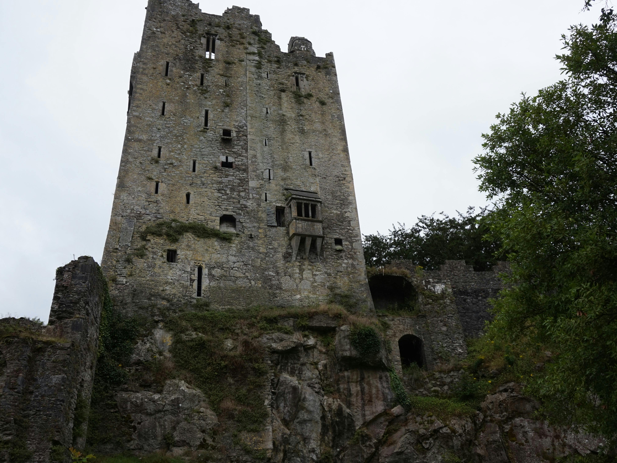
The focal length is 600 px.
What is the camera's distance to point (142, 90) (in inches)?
1117

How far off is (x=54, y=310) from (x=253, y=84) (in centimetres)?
1732

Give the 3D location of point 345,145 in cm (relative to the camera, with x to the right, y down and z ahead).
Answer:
(183, -428, 2996)

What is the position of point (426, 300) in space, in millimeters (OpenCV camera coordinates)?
(5251, 3097, 26875)

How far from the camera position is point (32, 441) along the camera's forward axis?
14509mm

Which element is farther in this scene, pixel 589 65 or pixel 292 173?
pixel 292 173

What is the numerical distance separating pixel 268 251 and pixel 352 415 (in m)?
7.93

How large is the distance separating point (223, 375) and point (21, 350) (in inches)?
273

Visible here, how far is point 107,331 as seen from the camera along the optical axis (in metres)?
20.4

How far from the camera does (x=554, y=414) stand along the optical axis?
14231mm

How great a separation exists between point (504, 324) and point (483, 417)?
8.69 meters

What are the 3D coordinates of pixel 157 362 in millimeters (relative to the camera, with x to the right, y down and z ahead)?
(-5137, 4446, 20484)

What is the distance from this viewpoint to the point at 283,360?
841 inches

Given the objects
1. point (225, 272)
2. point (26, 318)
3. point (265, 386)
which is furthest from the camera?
point (225, 272)

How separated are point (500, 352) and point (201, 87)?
1842 cm

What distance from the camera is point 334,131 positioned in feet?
99.5

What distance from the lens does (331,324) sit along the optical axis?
2265 centimetres

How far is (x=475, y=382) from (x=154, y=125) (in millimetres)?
17620

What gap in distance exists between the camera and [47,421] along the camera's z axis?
14867mm

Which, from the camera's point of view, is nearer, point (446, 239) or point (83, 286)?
point (83, 286)

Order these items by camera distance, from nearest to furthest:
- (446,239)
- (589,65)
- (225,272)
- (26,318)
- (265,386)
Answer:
(589,65) → (26,318) → (265,386) → (225,272) → (446,239)

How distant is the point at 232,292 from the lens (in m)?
23.7

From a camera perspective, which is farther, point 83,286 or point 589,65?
point 83,286
